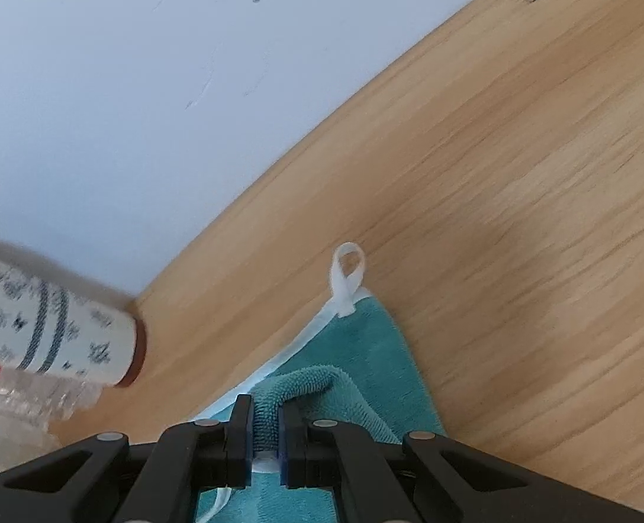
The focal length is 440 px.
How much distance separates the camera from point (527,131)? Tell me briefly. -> Seen from the camera, point (527,131) lies at a depth of 209 millimeters.
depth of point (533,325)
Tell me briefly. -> From the viewpoint of this photo, point (533,325) is 175 millimeters away.
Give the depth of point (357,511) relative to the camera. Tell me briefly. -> Point (357,511) lies at roughly 58 millimeters from the camera.
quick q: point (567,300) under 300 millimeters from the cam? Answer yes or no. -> yes
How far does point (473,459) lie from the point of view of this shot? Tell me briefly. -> The camera sees point (473,459) at a depth of 77 millimeters.
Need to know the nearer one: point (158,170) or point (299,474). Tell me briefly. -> Of point (158,170) and point (299,474), the shallower in depth is point (299,474).
